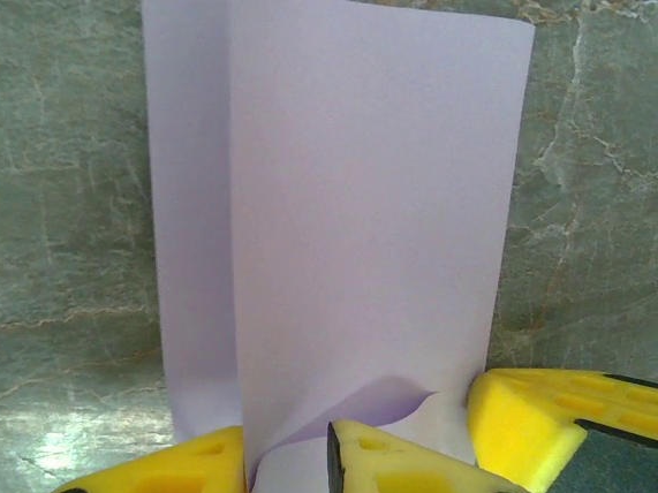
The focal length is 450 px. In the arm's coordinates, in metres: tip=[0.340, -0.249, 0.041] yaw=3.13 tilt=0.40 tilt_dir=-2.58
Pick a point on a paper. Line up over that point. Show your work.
Paper: pixel (333, 137)
Spot straight below the gripper: (257, 390)
Offset right in the picture ≈ 0.022 m
Offset up in the picture ≈ 0.062 m
Picture right, in the arm's axes = (cos(yaw), sin(yaw)) = (cos(3.13), sin(3.13)) = (-1.000, 0.012)
Picture up, in the arm's axes = (-sin(yaw), cos(yaw)) = (-0.012, -1.000)
Move = offset right * picture right + offset up * picture up = 0.022 * (-1.000, 0.012) + 0.062 * (-0.012, -1.000) = (-0.023, -0.062) m
New position = tip + move = (0.340, -0.249) + (-0.023, -0.062) = (0.317, -0.311) m
Distance to move = sqrt((-0.023)^2 + (-0.062)^2) = 0.066 m
Already lined up (within 0.02 m)? 0.066 >= 0.02, so no
